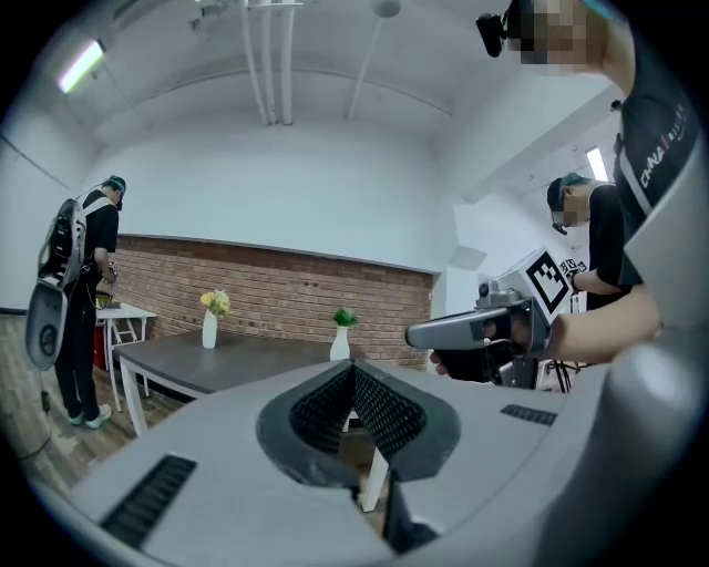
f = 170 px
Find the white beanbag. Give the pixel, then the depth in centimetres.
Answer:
This image doesn't seem to have a white beanbag in it.
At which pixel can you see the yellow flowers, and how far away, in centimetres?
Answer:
<214, 303>, 71.2 cm
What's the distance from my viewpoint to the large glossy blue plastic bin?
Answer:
I don't see the large glossy blue plastic bin anywhere in the frame.
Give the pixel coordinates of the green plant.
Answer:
<343, 320>
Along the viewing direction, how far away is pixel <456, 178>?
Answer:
about 139.6 cm
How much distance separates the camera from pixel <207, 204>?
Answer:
about 105.1 cm
